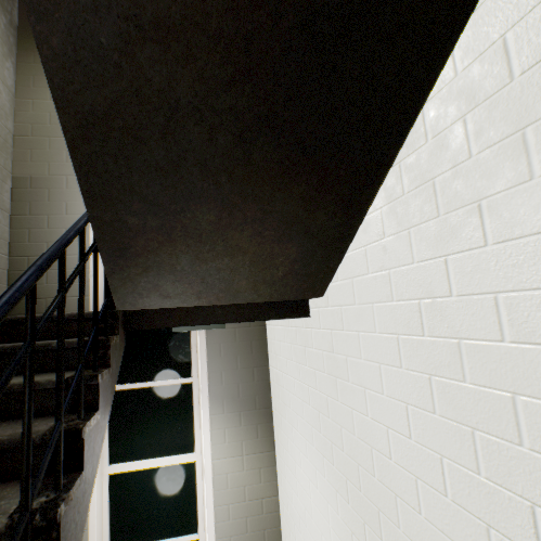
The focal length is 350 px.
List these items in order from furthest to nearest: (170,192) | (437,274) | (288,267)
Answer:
1. (288,267)
2. (170,192)
3. (437,274)

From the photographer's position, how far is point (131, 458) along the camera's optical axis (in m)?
4.06

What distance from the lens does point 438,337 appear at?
154 cm

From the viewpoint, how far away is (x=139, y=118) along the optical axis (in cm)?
132

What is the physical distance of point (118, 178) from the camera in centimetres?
151

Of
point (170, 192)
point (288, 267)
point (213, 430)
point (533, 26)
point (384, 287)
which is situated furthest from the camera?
point (213, 430)

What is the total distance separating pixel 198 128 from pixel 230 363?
3398 mm

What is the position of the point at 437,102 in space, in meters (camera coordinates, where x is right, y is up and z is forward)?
(0.69, 0.70, 1.47)

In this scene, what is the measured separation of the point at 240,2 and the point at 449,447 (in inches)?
73.0

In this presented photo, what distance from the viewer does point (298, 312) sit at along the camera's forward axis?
2951 millimetres

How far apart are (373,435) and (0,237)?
13.6 ft

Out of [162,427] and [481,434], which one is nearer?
[481,434]

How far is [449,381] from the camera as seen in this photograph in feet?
4.90

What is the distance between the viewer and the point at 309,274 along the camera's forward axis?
2.42 meters

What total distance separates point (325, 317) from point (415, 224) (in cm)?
120

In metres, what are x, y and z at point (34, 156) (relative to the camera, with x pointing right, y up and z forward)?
(-2.90, 1.40, 4.04)

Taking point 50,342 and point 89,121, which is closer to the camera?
point 89,121

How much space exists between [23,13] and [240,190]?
4953mm

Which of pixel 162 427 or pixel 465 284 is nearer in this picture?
pixel 465 284

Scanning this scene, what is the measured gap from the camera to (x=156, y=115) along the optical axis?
52.1 inches

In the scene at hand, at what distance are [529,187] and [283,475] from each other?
12.9 ft

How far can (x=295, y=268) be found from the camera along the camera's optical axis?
2330 millimetres

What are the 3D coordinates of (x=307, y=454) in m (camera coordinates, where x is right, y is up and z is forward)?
(0.32, -1.66, 3.21)
